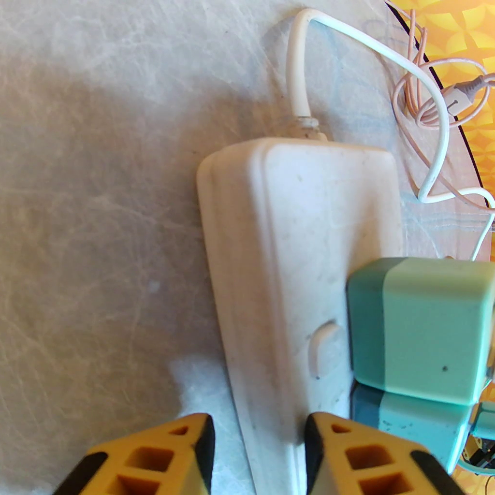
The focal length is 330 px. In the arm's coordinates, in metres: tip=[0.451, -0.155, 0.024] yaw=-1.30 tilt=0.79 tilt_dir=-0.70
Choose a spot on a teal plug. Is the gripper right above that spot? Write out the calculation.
Teal plug: pixel (423, 328)
Spot straight below the gripper: (206, 392)
Gap right in the image ≈ 0.034 m
Gap up in the image ≈ 0.026 m
Image right, in the arm's axes = (cos(yaw), sin(yaw)) = (cos(-1.30), sin(-1.30)) = (0.267, -0.964)
Image up, in the arm's axes = (-sin(yaw), cos(yaw)) = (0.964, 0.267)
Move = gap right · image right + gap up · image up = 0.034 · (0.267, -0.964) + 0.026 · (0.964, 0.267) = (0.034, -0.026) m
Target = tip + move = (0.451, -0.155) + (0.034, -0.026) = (0.485, -0.181) m
Length of the move = √(0.034² + (-0.026)²) = 0.043 m
Lined up (within 0.02 m)? 0.043 ≥ 0.02, so no
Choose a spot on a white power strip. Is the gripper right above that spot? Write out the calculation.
White power strip: pixel (292, 218)
Spot straight below the gripper: (206, 392)
Gap right in the image ≈ 0.005 m
Gap up in the image ≈ 0.056 m
Image right, in the arm's axes = (cos(yaw), sin(yaw)) = (cos(-1.30), sin(-1.30)) = (0.267, -0.964)
Image up, in the arm's axes = (-sin(yaw), cos(yaw)) = (0.964, 0.267)
Move = gap right · image right + gap up · image up = 0.005 · (0.267, -0.964) + 0.056 · (0.964, 0.267) = (0.055, 0.010) m
Target = tip + move = (0.451, -0.155) + (0.055, 0.010) = (0.506, -0.145) m
Length of the move = √(0.055² + 0.010²) = 0.056 m
Lined up (within 0.02 m)? 0.056 ≥ 0.02, so no
